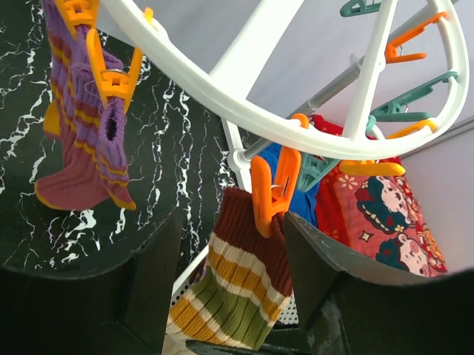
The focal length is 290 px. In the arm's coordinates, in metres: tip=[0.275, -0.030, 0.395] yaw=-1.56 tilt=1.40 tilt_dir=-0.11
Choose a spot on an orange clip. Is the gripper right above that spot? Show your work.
Orange clip: pixel (115, 83)
Going straight down, the gripper lands at: (92, 292)
Gap right in the picture: about -0.069 m (measured parallel to the ground, though from here the point appears right of the landing spot)
Gap up in the picture: about 0.072 m
Picture right, in the arm's axes = (cos(yaw), sin(yaw)) = (cos(-1.56), sin(-1.56)) = (0.011, -1.000)
Picture up, in the arm's axes = (-sin(yaw), cos(yaw)) = (1.000, 0.011)
Move = gap right * picture right + gap up * picture up = -0.069 * (0.011, -1.000) + 0.072 * (1.000, 0.011) = (0.071, 0.070) m
Target = tip + move = (0.275, -0.030) + (0.071, 0.070) = (0.346, 0.040) m
Length of the move = sqrt(0.071^2 + 0.070^2) = 0.100 m
Lined up (within 0.02 m)? 0.100 >= 0.02, so no
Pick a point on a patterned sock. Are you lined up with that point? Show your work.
Patterned sock: pixel (232, 308)
Going straight down, the gripper lands at: (92, 292)
Gap right in the picture: about 0.047 m
Gap up in the picture: about -0.038 m
Picture right, in the arm's axes = (cos(yaw), sin(yaw)) = (cos(-1.56), sin(-1.56)) = (0.011, -1.000)
Picture up, in the arm's axes = (-sin(yaw), cos(yaw)) = (1.000, 0.011)
Move = gap right * picture right + gap up * picture up = 0.047 * (0.011, -1.000) + (-0.038) * (1.000, 0.011) = (-0.037, -0.047) m
Target = tip + move = (0.275, -0.030) + (-0.037, -0.047) = (0.238, -0.077) m
Length of the move = sqrt((-0.037)^2 + (-0.047)^2) = 0.060 m
Lined up (within 0.02 m)? 0.060 >= 0.02, so no
